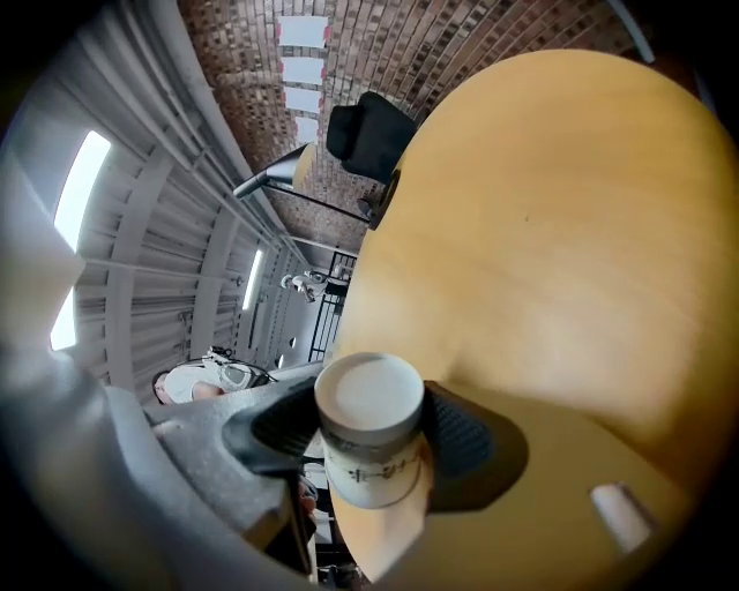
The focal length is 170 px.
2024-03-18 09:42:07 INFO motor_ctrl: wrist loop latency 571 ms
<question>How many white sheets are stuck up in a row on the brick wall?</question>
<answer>There are four white sheets on the brick wall.</answer>
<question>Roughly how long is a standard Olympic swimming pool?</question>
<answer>50 metres</answer>
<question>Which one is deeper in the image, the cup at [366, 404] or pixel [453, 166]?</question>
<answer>pixel [453, 166]</answer>
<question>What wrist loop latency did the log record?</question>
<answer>The log recorded a wrist loop latency of 571 ms.</answer>
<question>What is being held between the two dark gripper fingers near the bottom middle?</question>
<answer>a white patterned cup</answer>
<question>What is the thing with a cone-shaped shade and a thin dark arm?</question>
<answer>It is a lamp.</answer>
